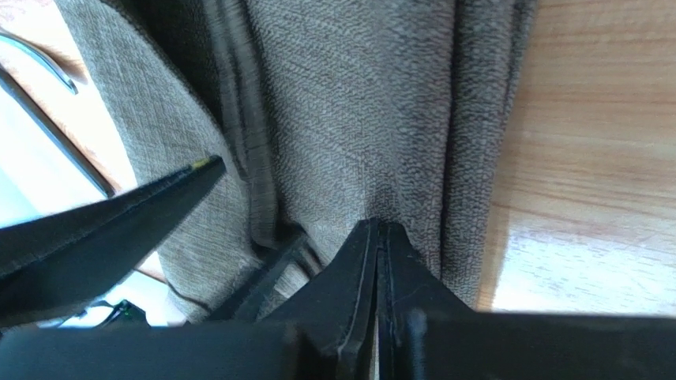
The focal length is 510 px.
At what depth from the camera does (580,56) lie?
0.269 feet

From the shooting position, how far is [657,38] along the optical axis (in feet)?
0.236

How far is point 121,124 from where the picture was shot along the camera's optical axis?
0.642ft

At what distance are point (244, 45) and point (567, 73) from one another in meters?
0.086

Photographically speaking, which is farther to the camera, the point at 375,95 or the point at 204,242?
the point at 204,242

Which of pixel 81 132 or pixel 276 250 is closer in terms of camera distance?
pixel 276 250

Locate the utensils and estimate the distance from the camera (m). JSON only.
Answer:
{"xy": [34, 53], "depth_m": 0.277}

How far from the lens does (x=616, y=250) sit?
10.2 centimetres

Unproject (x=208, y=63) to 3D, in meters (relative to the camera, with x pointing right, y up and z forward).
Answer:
(-0.038, 0.038, 0.154)

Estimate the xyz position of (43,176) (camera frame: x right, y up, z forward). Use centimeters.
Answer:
(-29.4, 1.4, 53.0)

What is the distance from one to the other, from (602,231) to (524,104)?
0.105 ft

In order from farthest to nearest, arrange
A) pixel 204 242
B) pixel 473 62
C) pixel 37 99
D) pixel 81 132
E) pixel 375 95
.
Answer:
1. pixel 37 99
2. pixel 81 132
3. pixel 204 242
4. pixel 375 95
5. pixel 473 62

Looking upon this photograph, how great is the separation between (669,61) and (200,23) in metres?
0.118

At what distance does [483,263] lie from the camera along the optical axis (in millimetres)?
135

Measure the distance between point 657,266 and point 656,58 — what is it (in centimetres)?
4.6

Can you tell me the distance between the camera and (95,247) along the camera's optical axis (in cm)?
16.1

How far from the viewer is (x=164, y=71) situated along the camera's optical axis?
164 mm

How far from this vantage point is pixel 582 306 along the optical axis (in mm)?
120
